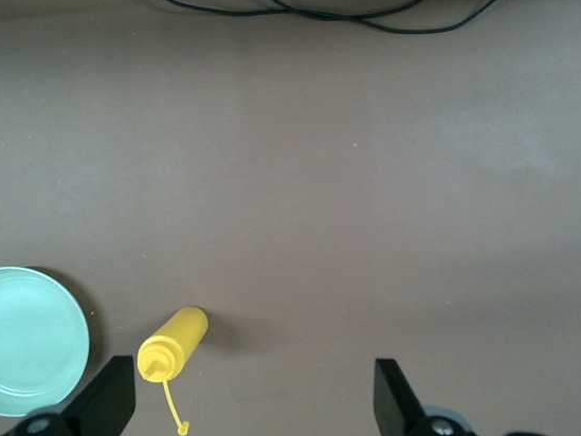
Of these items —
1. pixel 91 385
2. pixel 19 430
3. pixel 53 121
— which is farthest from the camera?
pixel 53 121

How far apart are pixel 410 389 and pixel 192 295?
46.1cm

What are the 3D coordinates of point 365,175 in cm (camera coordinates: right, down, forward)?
(10.0, -5.7, 54.6)

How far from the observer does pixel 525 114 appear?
54.5 centimetres

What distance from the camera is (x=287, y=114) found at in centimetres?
54.2

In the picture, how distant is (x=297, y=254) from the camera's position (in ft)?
1.798

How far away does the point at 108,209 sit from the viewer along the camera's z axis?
544 mm

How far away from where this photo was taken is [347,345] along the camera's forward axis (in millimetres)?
552

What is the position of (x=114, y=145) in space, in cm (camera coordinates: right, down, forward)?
(-23.4, -9.7, 54.1)

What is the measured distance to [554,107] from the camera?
54.5cm

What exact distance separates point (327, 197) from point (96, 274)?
0.327 metres

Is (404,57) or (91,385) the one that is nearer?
(91,385)

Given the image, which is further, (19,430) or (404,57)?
(404,57)

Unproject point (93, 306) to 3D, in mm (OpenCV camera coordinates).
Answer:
(-267, 120, 548)

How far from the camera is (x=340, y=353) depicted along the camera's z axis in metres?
0.553

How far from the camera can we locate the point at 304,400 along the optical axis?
1.821 ft

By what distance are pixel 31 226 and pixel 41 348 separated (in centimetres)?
16.5

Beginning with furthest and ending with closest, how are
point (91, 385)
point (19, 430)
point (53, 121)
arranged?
point (53, 121) > point (91, 385) > point (19, 430)

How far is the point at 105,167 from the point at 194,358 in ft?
0.928

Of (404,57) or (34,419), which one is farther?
(404,57)

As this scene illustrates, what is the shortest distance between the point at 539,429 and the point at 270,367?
379 millimetres

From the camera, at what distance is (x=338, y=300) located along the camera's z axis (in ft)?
1.805

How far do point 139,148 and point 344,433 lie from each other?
47.5cm
